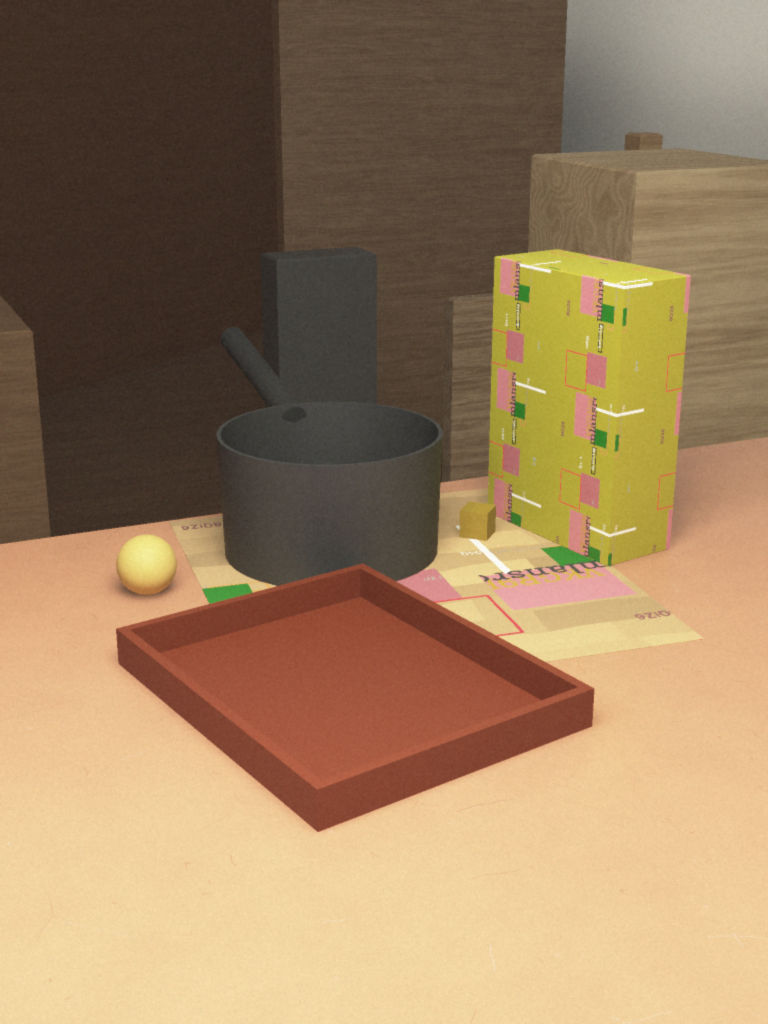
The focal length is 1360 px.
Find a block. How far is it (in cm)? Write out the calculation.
Position in the image: (477, 521)
Opposite edges: (475, 539), (479, 503)
Apparent size = sqrt((479 - 475)**2 + (539 - 503)**2) = 36 px
Real size ~ 2.9 cm
Distance from the camera = focal length * real size / apparent size = 1360 * 2.9 / 36 = 109.6 cm
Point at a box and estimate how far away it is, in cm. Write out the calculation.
Position in the image: (586, 400)
Opposite edges: (570, 549), (593, 256)
Apparent size = sqrt((593 - 570)**2 + (549 - 256)**2) = 294 px
Real size ~ 22.5 cm
Distance from the camera = focal length * real size / apparent size = 1360 * 22.5 / 294 = 104.1 cm
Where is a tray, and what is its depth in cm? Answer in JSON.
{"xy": [351, 690], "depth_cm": 82.5}
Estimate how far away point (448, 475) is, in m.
2.690
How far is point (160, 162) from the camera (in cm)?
479.7
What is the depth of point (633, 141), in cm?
235.8
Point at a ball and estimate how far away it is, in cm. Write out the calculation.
Position in the image: (146, 564)
Opposite edges: (116, 565), (176, 565)
Apparent size = 176 - 116 = 60 px
Real size ~ 4.2 cm
Distance from the camera = focal length * real size / apparent size = 1360 * 4.2 / 60 = 95.2 cm
